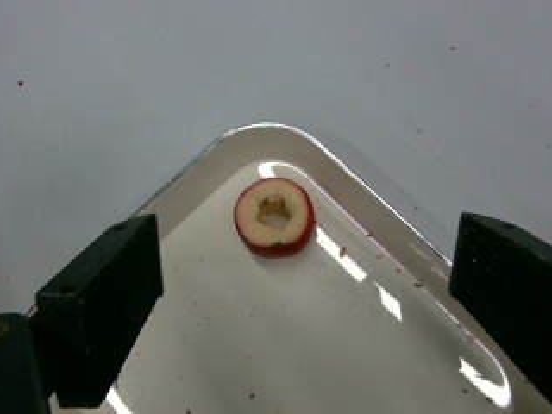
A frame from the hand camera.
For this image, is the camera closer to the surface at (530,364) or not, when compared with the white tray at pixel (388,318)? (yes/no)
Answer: yes
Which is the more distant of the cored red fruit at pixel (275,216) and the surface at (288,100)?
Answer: The surface at (288,100) is more distant.
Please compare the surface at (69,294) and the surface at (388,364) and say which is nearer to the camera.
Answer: Going with the surface at (69,294).
